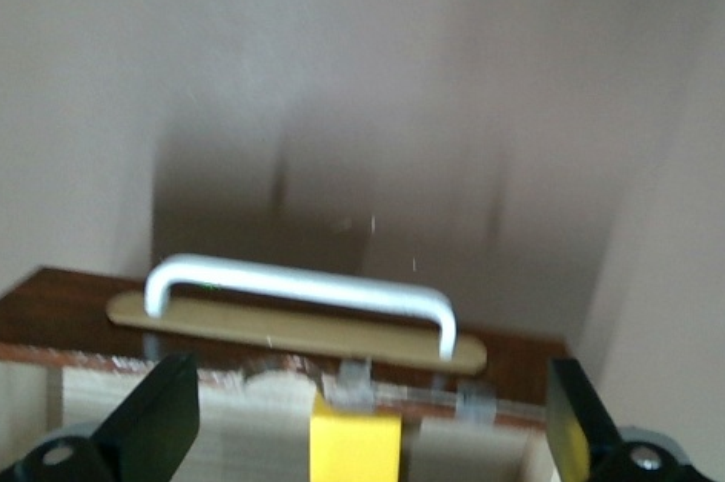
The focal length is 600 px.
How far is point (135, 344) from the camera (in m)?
0.29
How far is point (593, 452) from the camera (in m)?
0.11
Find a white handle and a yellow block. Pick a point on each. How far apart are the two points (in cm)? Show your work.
White handle: at (407, 300), depth: about 31.0 cm
Yellow block: at (354, 445), depth: about 32.1 cm
Offset across the image: about 8.7 cm
Depth offset = 32.1 - 31.0 = 1.1 cm
Total distance = sqrt(offset across the image^2 + depth offset^2) = sqrt(8.7^2 + 1.1^2) = 8.8 cm
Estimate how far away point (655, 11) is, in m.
0.42
